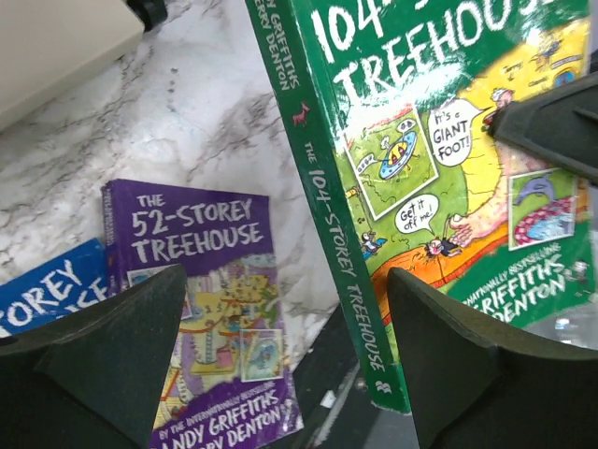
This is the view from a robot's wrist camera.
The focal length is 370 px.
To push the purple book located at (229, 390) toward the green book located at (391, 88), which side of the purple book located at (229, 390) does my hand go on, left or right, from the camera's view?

left

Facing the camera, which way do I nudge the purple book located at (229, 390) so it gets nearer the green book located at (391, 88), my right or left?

left

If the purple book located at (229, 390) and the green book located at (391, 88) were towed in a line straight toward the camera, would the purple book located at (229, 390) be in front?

no

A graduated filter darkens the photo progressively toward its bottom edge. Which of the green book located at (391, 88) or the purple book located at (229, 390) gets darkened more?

the purple book

